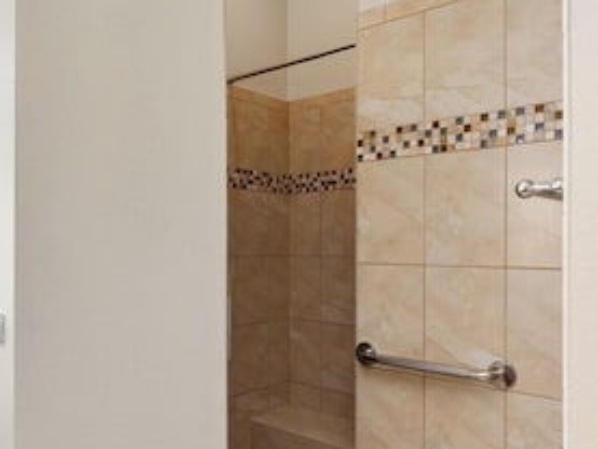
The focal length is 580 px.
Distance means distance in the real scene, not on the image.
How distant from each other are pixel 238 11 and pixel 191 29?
6.47 ft

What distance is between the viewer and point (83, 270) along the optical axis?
1.07m

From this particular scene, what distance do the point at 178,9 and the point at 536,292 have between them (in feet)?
3.72

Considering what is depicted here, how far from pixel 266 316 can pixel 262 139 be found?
37.2 inches

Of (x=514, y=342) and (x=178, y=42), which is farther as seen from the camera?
(x=514, y=342)

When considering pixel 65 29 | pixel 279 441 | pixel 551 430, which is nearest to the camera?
pixel 65 29

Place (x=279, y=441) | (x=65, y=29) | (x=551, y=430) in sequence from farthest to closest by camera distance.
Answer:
(x=279, y=441), (x=551, y=430), (x=65, y=29)

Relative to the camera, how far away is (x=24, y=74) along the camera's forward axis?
101 centimetres

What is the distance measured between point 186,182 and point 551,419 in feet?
3.66

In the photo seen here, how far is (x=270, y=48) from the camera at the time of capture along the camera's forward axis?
3.27 metres

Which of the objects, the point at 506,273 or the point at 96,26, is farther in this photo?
the point at 506,273

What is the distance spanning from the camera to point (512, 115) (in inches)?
63.3

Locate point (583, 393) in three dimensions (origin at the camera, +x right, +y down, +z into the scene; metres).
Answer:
(0.38, 0.23, 0.78)

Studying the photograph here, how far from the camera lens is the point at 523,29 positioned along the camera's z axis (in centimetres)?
160

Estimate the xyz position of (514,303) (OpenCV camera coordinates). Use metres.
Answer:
(0.59, 0.22, 1.59)

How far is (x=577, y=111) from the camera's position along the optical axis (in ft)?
2.61

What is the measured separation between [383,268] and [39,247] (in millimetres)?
1134

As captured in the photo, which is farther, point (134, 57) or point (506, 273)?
point (506, 273)

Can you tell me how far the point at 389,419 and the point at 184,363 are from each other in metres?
0.90

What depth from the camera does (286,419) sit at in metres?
2.92

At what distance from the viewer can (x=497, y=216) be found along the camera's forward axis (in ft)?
5.34

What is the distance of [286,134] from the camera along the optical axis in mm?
3248

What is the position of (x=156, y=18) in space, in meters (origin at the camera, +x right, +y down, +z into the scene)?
(-0.29, -0.42, 1.19)
